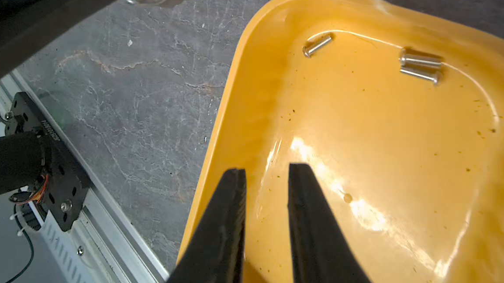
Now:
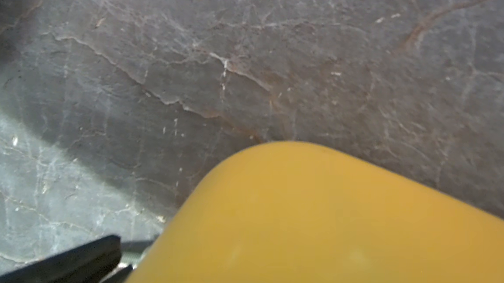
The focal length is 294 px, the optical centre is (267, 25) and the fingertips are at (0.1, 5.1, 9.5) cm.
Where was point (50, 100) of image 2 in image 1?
[221, 4]
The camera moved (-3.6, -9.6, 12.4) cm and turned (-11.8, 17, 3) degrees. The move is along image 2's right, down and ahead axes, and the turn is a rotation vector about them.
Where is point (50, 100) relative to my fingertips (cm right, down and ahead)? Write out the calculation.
In image 1: (221, 4)
Lens distortion: small
With the camera's turn undone = (221, 4) rotated by (11.8, -17, -3) degrees = (117, -59)
Parallax in y = -59 - 100 = -159 px
Pixels from centre = -59 - 25 = -84 px
Depth = (focal length * move down - pixels from centre * move ahead) / parallax = (294 * (-9.6) - (-84) * 12.4) / (-159) = (-2822.4 - (-1041.6)) / (-159) = -1780.8 / (-159) = 11.2 cm
Right of the camera ≈ -8.3 cm
Down from the camera ≈ 2.7 cm
Offset = (right, down, depth) - fingertips = (-8.3, 2.7, 11.2) - (0.1, 5.1, 9.5) = (-8.4, -2.4, 1.7) cm
Between the fingers? no
